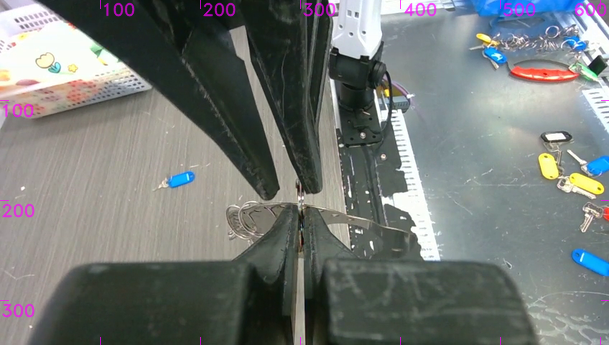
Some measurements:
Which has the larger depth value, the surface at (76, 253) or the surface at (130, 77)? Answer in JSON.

{"result": "surface at (130, 77)"}

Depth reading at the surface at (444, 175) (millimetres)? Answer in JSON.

{"result_mm": 520}

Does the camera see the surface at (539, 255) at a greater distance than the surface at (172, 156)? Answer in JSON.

{"result": false}

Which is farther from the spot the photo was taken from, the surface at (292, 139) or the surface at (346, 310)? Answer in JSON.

{"result": "surface at (292, 139)"}

